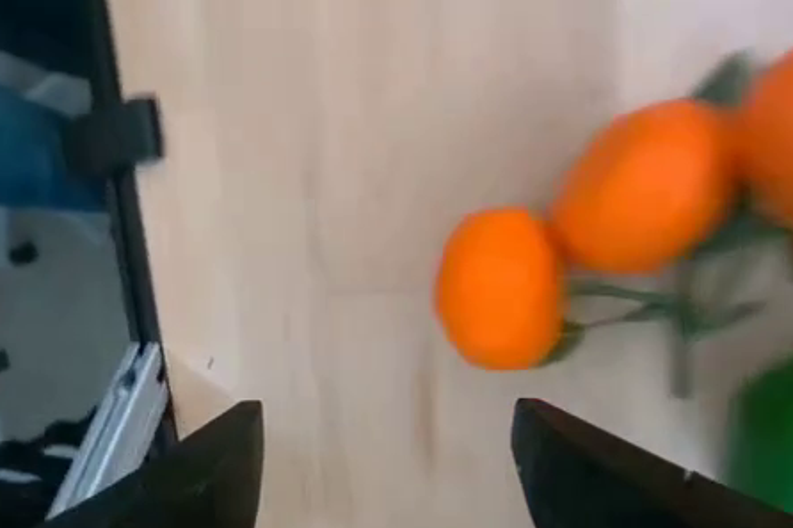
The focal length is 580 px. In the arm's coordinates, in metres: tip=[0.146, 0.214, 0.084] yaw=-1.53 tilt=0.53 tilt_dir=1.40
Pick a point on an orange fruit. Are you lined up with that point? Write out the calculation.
Orange fruit: pixel (500, 272)
Where the gripper would land: (466, 352)
Offset right in the image: about 0.008 m
Offset up in the image: about 0.023 m
Image right, in the arm's axes = (cos(yaw), sin(yaw)) = (cos(-1.53), sin(-1.53)) = (0.041, -0.999)
Image up, in the arm's axes = (-sin(yaw), cos(yaw)) = (0.999, 0.041)
Move = offset right * image right + offset up * image up = 0.008 * (0.041, -0.999) + 0.023 * (0.999, 0.041) = (0.023, -0.007) m
New position = tip + move = (0.146, 0.214) + (0.023, -0.007) = (0.169, 0.207) m
Distance to move = sqrt(0.023^2 + (-0.007)^2) = 0.024 m
Lined up (within 0.02 m)? 0.024 >= 0.02, so no
